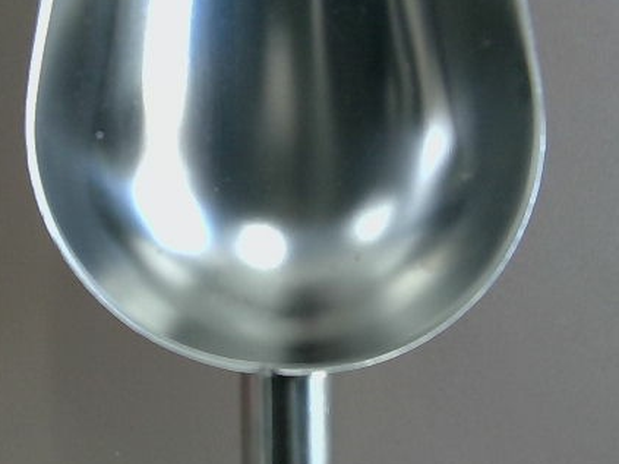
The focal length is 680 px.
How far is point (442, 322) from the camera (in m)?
0.124
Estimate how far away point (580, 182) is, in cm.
21.4
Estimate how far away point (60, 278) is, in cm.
21.7
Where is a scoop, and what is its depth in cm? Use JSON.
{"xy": [287, 133], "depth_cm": 12.2}
